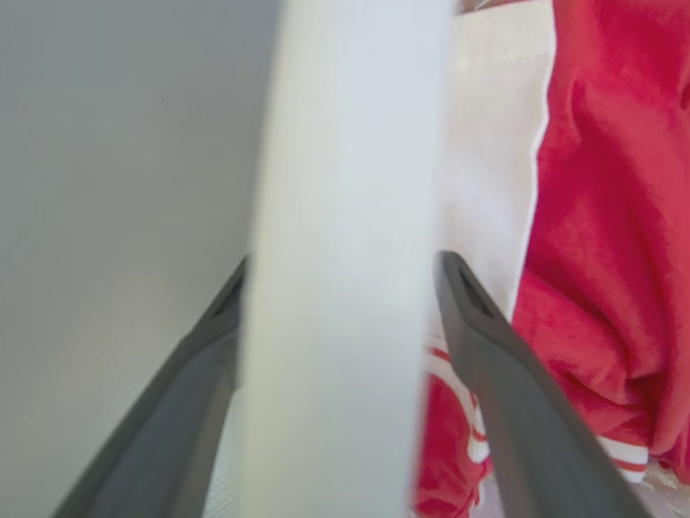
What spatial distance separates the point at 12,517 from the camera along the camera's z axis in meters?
0.175

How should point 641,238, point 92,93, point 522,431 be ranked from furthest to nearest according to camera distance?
point 92,93
point 641,238
point 522,431

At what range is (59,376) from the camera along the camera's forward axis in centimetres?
17.3

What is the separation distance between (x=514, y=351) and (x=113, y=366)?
0.169m

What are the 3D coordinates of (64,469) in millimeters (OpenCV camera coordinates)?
(-123, 93, 178)

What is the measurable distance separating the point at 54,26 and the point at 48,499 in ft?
0.666

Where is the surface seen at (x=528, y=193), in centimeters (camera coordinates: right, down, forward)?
(4.4, -1.6, 9.9)

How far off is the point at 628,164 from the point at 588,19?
40mm

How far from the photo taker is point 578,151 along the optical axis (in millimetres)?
101

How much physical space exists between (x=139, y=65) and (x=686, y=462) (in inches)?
10.10

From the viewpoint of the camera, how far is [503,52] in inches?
4.03

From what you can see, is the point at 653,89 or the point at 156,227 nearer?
the point at 653,89

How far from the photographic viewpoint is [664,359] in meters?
0.100

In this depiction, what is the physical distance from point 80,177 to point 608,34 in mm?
190

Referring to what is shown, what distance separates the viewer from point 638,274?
9.8 centimetres

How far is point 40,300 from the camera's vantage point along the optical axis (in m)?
0.168

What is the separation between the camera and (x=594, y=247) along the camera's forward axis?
0.102m

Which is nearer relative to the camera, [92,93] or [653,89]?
[653,89]

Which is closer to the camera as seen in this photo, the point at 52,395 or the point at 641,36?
the point at 641,36

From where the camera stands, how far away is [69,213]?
0.166m

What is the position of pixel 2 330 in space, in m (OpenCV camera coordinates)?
(-0.143, 0.030, 0.167)

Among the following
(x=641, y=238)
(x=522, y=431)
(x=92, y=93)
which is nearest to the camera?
(x=522, y=431)

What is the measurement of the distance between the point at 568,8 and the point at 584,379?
9.7 cm
